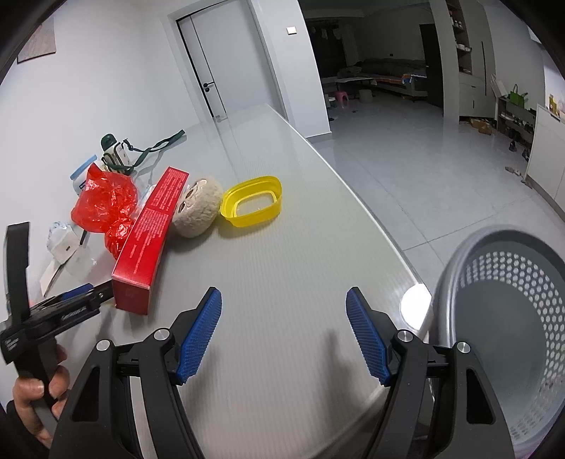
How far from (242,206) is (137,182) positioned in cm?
47.7

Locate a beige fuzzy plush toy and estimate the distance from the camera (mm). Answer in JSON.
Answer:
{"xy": [195, 208], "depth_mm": 211}

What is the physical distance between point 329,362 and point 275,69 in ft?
7.47

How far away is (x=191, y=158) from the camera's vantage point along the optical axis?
483mm

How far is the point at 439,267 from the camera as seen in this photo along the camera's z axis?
861 mm

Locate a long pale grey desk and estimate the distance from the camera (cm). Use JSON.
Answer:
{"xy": [283, 268], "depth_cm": 17.9}

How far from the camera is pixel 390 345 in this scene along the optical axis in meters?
0.07

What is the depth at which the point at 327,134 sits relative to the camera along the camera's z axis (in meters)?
2.17

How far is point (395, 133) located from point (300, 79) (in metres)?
1.19

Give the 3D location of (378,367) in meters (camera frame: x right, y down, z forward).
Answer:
(0.036, 0.048, 0.067)

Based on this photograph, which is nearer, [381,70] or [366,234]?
[366,234]

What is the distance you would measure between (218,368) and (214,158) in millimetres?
416

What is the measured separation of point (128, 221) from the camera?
232 mm

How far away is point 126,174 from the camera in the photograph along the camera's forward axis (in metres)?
0.65

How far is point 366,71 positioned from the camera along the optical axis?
4.32m

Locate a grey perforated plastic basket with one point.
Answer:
(512,318)

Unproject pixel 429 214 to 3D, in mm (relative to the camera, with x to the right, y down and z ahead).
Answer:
(887, -158, 1099)

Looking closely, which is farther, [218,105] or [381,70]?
[381,70]

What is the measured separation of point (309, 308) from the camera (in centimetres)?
14.8
